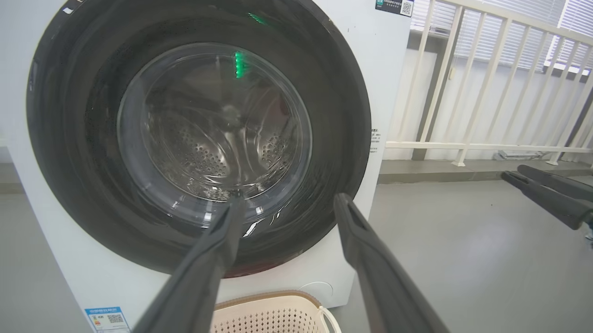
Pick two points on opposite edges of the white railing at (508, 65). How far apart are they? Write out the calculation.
Physical span: about 94.2 cm
Edges: (488, 150), (521, 15)
Span in the image = sqrt((521 - 488)^2 + (150 - 15)^2) = 139 px
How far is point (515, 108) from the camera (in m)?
1.711
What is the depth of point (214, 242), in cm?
7.9
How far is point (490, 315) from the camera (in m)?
0.649
